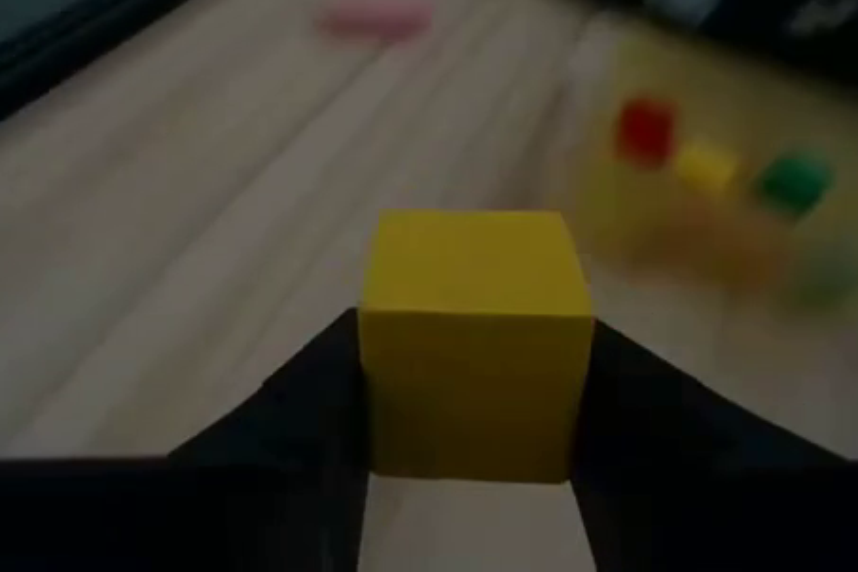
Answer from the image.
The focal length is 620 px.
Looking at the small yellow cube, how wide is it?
about 3.0 centimetres
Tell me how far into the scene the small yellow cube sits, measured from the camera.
about 8.1 centimetres
